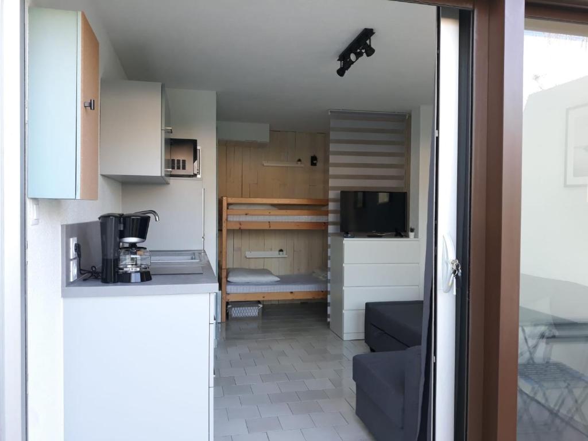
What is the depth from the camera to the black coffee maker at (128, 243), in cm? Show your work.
Edges: (125, 213), (125, 283)
True span parallel to the image plane ~ 32.2 cm
Apparent span = 283 - 213 = 70 px
Focal length ~ 440 px
Distance = focal length * true span / apparent span = 440 * 32.2 / 70 = 202.4 cm
